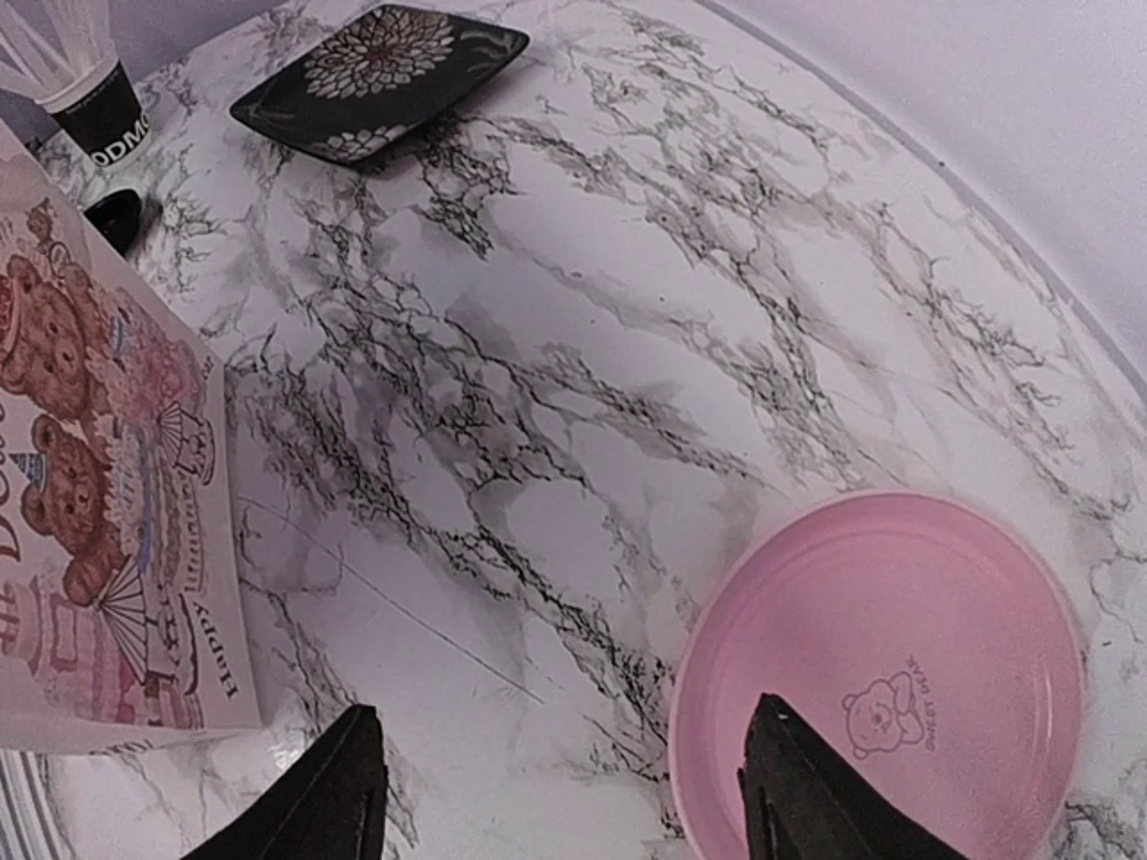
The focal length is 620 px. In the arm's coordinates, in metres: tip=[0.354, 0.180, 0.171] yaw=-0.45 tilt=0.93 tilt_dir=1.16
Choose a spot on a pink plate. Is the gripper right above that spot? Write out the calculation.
Pink plate: pixel (914, 631)
Going straight down, the gripper lands at: (581, 727)
Offset right in the picture: about 0.151 m
Offset up in the picture: about 0.027 m
Picture right, in the arm's axes = (cos(yaw), sin(yaw)) = (cos(-0.45), sin(-0.45)) = (0.900, -0.435)
Picture up, in the arm's axes = (-sin(yaw), cos(yaw)) = (0.435, 0.900)
Move = offset right * picture right + offset up * picture up = 0.151 * (0.900, -0.435) + 0.027 * (0.435, 0.900) = (0.148, -0.041) m
Goal = tip + move = (0.354, 0.180) + (0.148, -0.041) = (0.502, 0.139) m
Length of the move = sqrt(0.148^2 + (-0.041)^2) = 0.154 m
Lined up (within 0.02 m)? 0.154 >= 0.02, so no
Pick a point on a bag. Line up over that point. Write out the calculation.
Bag: pixel (120, 622)
Going straight down, the gripper lands at: (581, 727)
Offset right in the picture: about -0.159 m
Offset up in the picture: about 0.021 m
Picture right, in the arm's axes = (cos(yaw), sin(yaw)) = (cos(-0.45), sin(-0.45)) = (0.900, -0.435)
Picture up, in the arm's axes = (-sin(yaw), cos(yaw)) = (0.435, 0.900)
Move = offset right * picture right + offset up * picture up = -0.159 * (0.900, -0.435) + 0.021 * (0.435, 0.900) = (-0.134, 0.088) m
Goal = tip + move = (0.354, 0.180) + (-0.134, 0.088) = (0.220, 0.268) m
Length of the move = sqrt((-0.134)^2 + 0.088^2) = 0.160 m
Lined up to begin with (within 0.02 m)? 0.160 >= 0.02, so no
